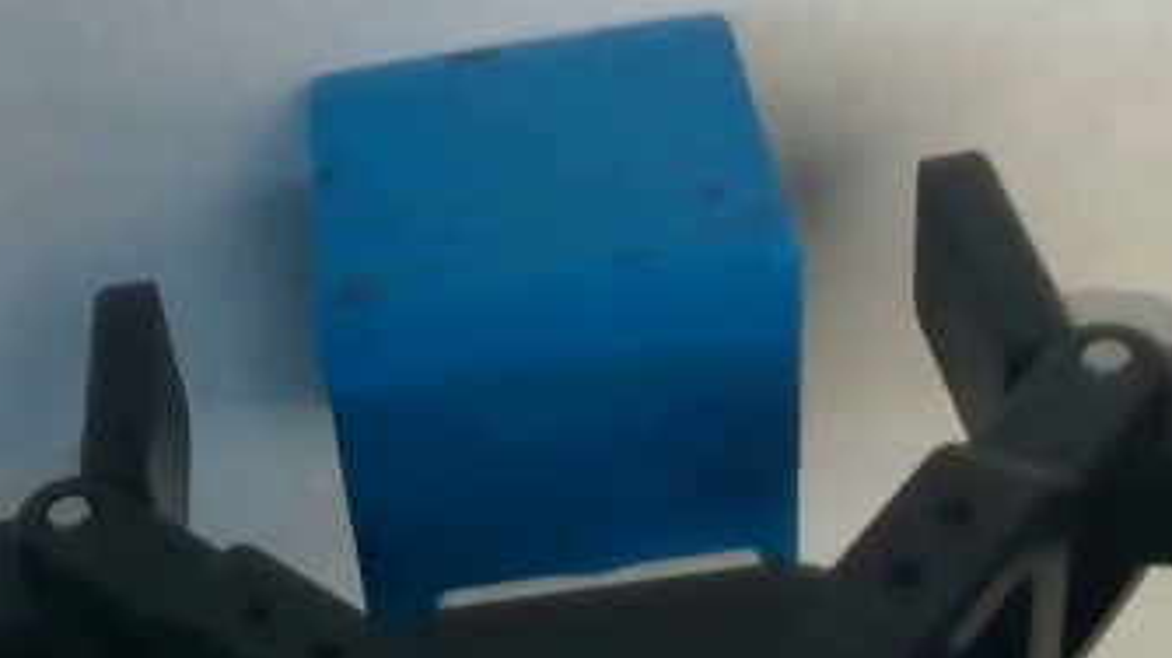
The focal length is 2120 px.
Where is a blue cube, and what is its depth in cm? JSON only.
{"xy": [561, 278], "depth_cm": 21.7}
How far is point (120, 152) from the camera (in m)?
0.26
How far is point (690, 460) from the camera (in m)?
0.23
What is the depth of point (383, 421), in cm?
22.5
